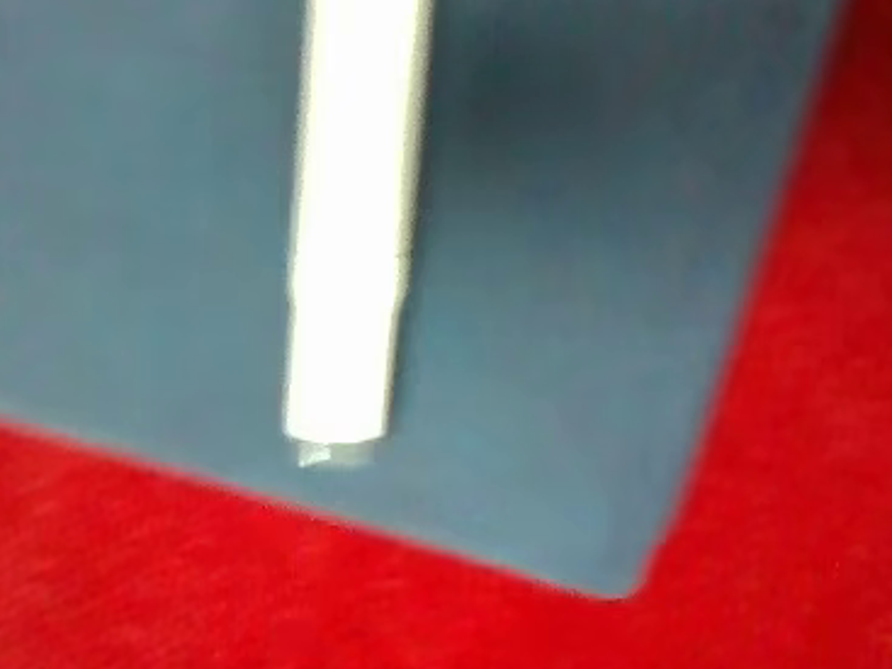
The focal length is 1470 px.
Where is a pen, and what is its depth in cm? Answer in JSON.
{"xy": [368, 88], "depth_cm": 24.4}
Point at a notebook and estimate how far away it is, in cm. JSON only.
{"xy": [64, 161], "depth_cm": 25.1}
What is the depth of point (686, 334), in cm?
26.0
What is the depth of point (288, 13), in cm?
24.9
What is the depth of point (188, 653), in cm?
28.5
